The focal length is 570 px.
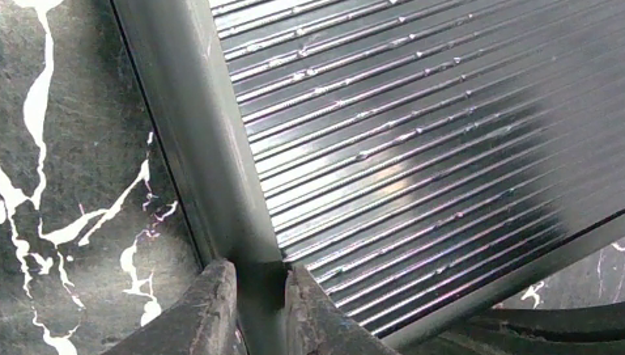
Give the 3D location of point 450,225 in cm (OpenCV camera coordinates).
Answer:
(4.1, 1.5, 17.3)

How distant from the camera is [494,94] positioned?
175 millimetres

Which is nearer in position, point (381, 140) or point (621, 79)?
point (381, 140)

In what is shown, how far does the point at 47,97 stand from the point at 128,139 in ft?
0.09

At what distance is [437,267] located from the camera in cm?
17.4

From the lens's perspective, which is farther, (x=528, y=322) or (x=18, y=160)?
(x=528, y=322)

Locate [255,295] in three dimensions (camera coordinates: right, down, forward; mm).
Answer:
(-15, 31, 149)

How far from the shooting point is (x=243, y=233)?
14.1cm

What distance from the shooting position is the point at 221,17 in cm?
14.0

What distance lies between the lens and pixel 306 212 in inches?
5.96

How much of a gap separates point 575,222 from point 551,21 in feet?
0.21

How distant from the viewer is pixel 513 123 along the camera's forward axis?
178 millimetres

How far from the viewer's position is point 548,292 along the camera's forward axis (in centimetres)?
29.9

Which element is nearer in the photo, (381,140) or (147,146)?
(381,140)

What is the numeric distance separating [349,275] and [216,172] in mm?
51

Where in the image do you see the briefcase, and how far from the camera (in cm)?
(506, 84), 17.7 cm

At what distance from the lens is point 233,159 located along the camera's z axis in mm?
134

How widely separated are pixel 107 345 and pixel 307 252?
96mm
